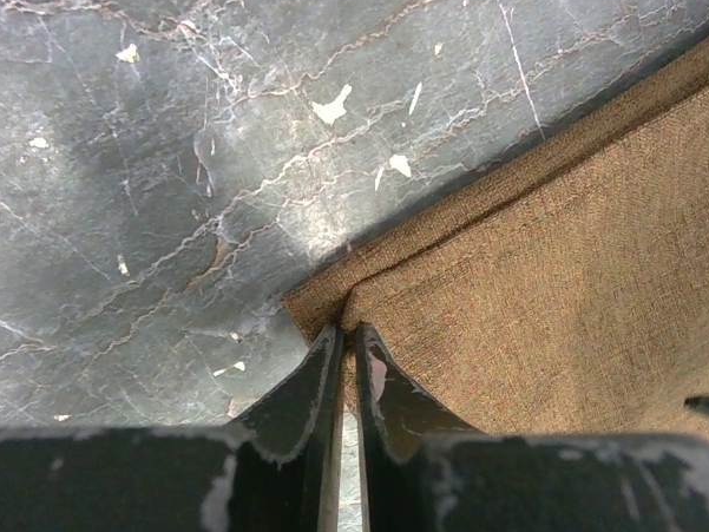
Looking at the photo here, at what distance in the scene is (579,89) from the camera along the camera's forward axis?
0.150m

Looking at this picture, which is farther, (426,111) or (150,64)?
(426,111)

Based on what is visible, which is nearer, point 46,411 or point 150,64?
point 150,64

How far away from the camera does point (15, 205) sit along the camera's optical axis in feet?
0.356

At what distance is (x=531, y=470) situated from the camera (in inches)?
1.25

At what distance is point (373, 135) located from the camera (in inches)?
5.21

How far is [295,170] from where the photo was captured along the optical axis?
0.128m

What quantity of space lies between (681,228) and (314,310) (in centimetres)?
14.1

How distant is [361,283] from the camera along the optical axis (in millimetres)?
147

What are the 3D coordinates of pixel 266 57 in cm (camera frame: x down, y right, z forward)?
(-4.7, -2.0, 11.5)

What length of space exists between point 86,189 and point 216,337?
50 mm

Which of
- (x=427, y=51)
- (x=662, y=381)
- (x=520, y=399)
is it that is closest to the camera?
(x=427, y=51)

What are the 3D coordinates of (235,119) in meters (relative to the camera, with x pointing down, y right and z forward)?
(-0.034, -0.028, 0.118)

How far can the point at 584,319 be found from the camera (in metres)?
0.192

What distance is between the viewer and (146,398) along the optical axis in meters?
0.139

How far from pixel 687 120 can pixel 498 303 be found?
0.083 metres

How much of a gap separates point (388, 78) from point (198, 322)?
0.080 m

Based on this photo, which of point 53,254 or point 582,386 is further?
point 582,386

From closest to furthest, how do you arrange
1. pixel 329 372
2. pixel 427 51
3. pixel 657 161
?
pixel 329 372 < pixel 427 51 < pixel 657 161

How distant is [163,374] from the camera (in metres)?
0.138

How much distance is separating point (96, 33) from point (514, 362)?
0.162m

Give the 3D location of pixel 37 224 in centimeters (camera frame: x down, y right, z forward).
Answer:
(-0.9, -7.0, 11.2)

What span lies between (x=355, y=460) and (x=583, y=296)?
10.2cm
